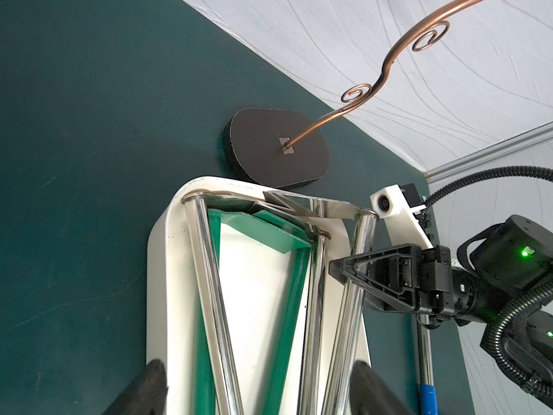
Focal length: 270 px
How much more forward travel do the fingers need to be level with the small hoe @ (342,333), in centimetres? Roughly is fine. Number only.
12
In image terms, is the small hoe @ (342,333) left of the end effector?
no
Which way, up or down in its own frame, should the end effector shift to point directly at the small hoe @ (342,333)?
down
